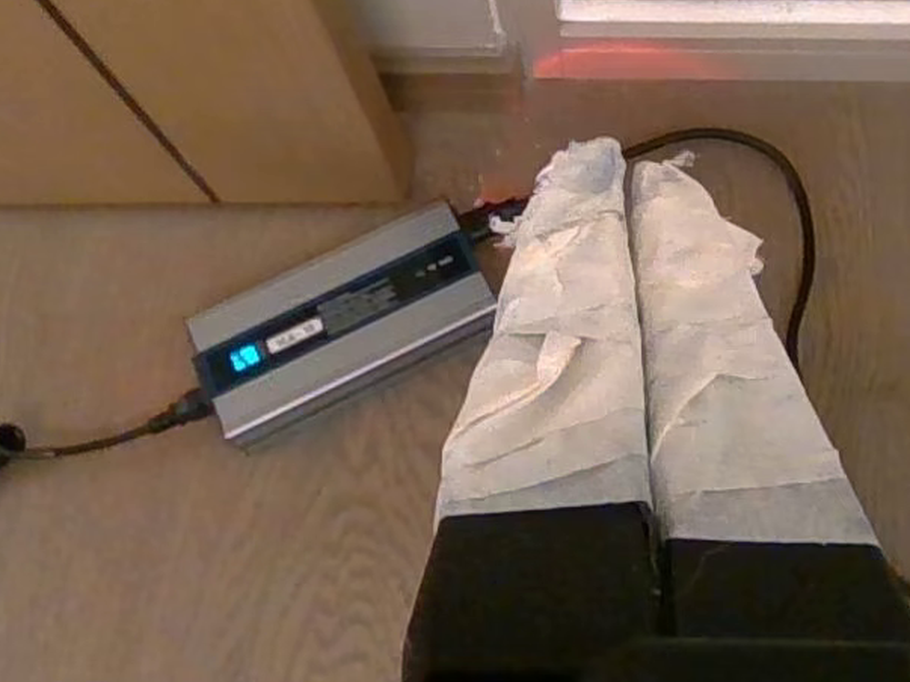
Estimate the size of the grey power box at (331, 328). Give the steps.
True span ~ 21.6 cm
Opposite edges: (204, 389), (474, 261)
Apparent span = sqrt((474 - 204)**2 + (389 - 261)**2) = 299 px
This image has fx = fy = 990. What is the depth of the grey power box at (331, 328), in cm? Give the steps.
Distance = focal length * true span / apparent span = 990 * 21.6 / 299 = 71.5 cm
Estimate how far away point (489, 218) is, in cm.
77.6
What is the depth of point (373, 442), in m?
0.73
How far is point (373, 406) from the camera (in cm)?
74.4
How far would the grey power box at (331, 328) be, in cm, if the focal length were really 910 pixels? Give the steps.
Distance = focal length * true span / apparent span = 910 * 21.6 / 299 = 65.7 cm
